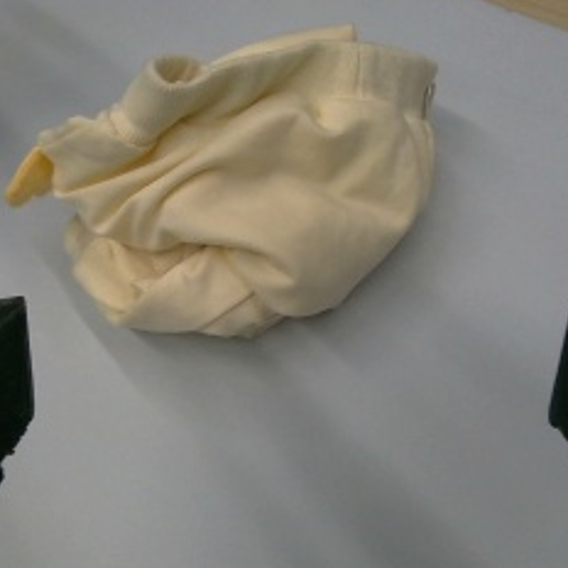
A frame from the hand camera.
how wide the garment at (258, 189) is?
About 4.0 in.
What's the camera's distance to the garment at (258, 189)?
The camera is 8.0 in from the garment at (258, 189).
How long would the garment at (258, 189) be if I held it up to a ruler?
It measures roughly 6.9 in.
